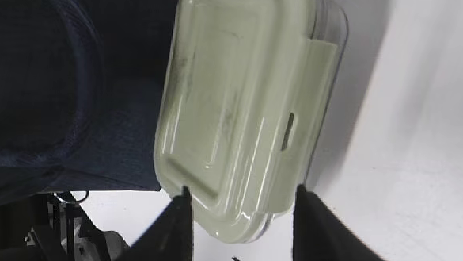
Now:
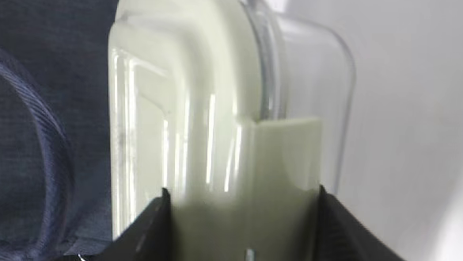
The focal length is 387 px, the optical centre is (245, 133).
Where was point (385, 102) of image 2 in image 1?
[394, 18]
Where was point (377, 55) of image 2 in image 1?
out of view
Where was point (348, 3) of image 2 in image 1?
out of view
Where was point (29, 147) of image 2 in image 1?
[39, 60]
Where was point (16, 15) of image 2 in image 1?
out of view
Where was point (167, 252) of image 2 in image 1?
on the gripper
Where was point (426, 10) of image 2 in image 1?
out of view
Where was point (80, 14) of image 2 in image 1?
out of view
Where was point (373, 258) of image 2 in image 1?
on the gripper
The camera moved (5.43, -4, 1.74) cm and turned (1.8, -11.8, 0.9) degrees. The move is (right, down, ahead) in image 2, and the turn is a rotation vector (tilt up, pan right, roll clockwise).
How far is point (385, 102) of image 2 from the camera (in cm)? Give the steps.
In image 1: (394, 18)
Lens distortion: small
Corrected for the turn = (394, 18) rotated by (-1.8, 11.8, -0.9) degrees = (491, 16)
Disparity in x = 491 - 385 = 106 px
Pixels from centre = 491 - 245 = 246 px
Depth = (focal length * move right - pixels from centre * move ahead) / disparity = (387 * 5.43 - 246 * 1.74) / 106 = (2101.41 - 428.04) / 106 = 1673.37 / 106 = 15.8 cm
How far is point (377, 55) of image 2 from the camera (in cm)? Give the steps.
In image 1: out of view, so can't triangulate
Depth: about 16.3 cm
